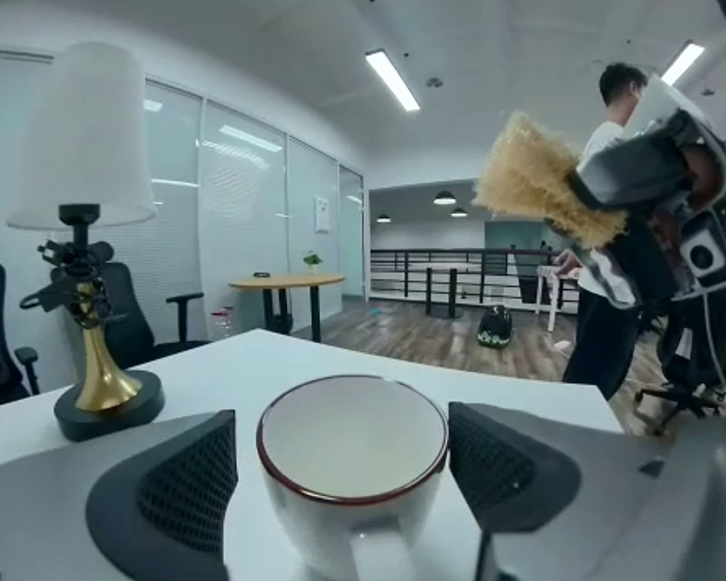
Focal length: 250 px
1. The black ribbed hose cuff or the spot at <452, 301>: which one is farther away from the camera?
This photo doesn't show any black ribbed hose cuff.
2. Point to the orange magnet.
I can't answer that: there isn't an orange magnet in the photo.
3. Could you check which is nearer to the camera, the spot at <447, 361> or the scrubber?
the scrubber
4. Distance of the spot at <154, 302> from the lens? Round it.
5 ft
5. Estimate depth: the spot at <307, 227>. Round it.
10 ft
